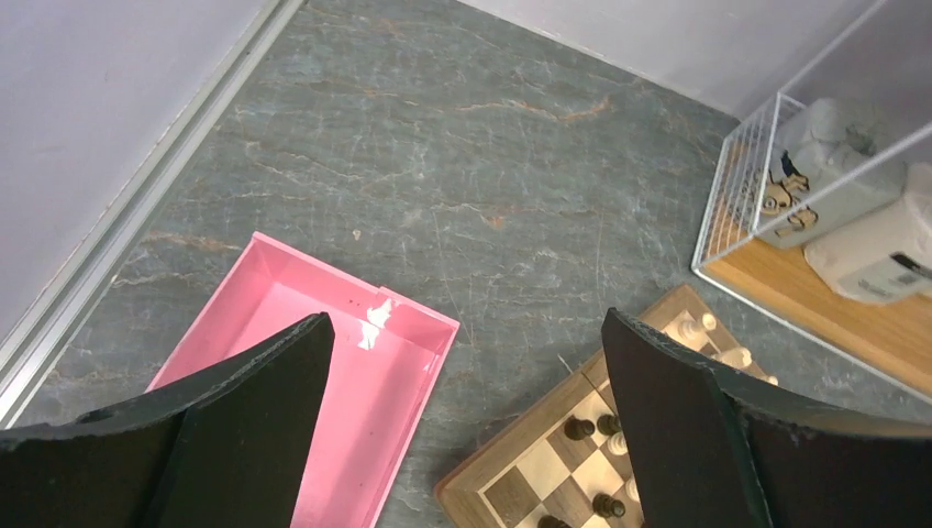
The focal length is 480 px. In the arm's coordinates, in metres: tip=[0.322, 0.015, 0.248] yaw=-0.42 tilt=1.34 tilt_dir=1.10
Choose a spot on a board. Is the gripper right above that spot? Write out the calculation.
Board: at (535, 475)
Where the gripper would land: (400, 425)
Error right in the picture ≈ 0.096 m
Error up in the picture ≈ -0.035 m
Picture right, in the arm's axes = (cos(yaw), sin(yaw)) = (cos(-0.42), sin(-0.42)) = (0.913, -0.408)
Picture up, in the arm's axes = (-sin(yaw), cos(yaw)) = (0.408, 0.913)
Move = error right × picture right + error up × picture up = 0.096 × (0.913, -0.408) + (-0.035) × (0.408, 0.913) = (0.073, -0.071) m
Goal = tip + move = (0.322, 0.015) + (0.073, -0.071) = (0.395, -0.056) m
Length of the move = √(0.073² + (-0.071)²) = 0.102 m
Lined up (within 0.02 m)? 0.102 ≥ 0.02, so no
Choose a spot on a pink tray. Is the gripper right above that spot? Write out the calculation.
Pink tray: at (279, 286)
Where the gripper would land: (400, 425)
Error right in the picture ≈ -0.101 m
Error up in the picture ≈ 0.102 m
Picture right, in the arm's axes = (cos(yaw), sin(yaw)) = (cos(-0.42), sin(-0.42)) = (0.913, -0.408)
Picture up, in the arm's axes = (-sin(yaw), cos(yaw)) = (0.408, 0.913)
Move = error right × picture right + error up × picture up = -0.101 × (0.913, -0.408) + 0.102 × (0.408, 0.913) = (-0.051, 0.134) m
Goal = tip + move = (0.322, 0.015) + (-0.051, 0.134) = (0.271, 0.149) m
Length of the move = √((-0.051)² + 0.134²) = 0.143 m
Lined up (within 0.02 m)? 0.143 ≥ 0.02, so no
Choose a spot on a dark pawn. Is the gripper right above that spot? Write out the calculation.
Dark pawn: at (580, 428)
Where the gripper would land: (400, 425)
Error right in the picture ≈ 0.123 m
Error up in the picture ≈ -0.004 m
Picture right, in the arm's axes = (cos(yaw), sin(yaw)) = (cos(-0.42), sin(-0.42)) = (0.913, -0.408)
Picture up, in the arm's axes = (-sin(yaw), cos(yaw)) = (0.408, 0.913)
Move = error right × picture right + error up × picture up = 0.123 × (0.913, -0.408) + (-0.004) × (0.408, 0.913) = (0.111, -0.054) m
Goal = tip + move = (0.322, 0.015) + (0.111, -0.054) = (0.433, -0.039) m
Length of the move = √(0.111² + (-0.054)²) = 0.123 m
Lined up (within 0.02 m)? 0.123 ≥ 0.02, so no
